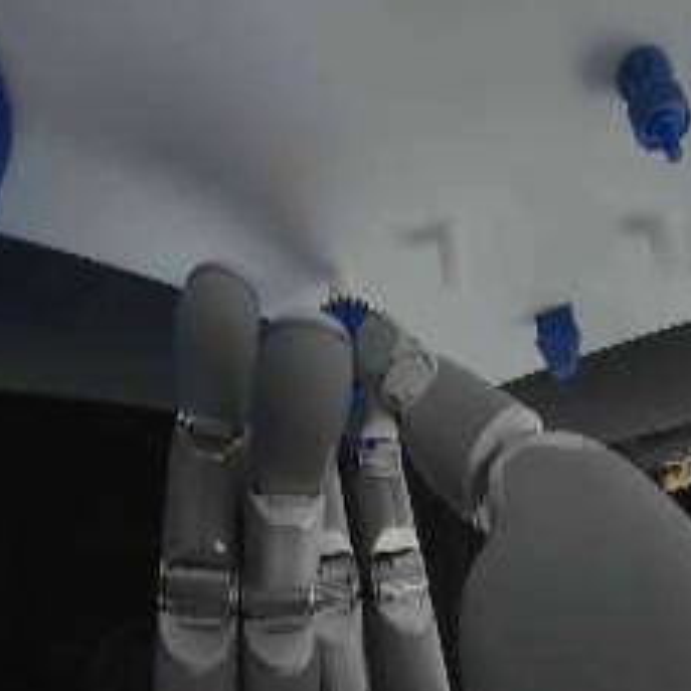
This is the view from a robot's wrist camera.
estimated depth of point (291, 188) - 11.3 cm.
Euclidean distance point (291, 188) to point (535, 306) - 11.7 cm.
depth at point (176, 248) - 12.8 cm.
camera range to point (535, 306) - 17.3 cm.
